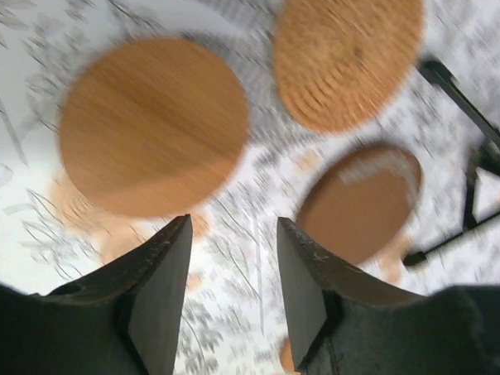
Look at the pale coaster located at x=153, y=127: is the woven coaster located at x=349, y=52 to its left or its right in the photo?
Right
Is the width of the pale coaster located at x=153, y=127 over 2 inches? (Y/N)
Y
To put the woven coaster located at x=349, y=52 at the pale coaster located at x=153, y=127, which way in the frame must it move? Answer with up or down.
Down
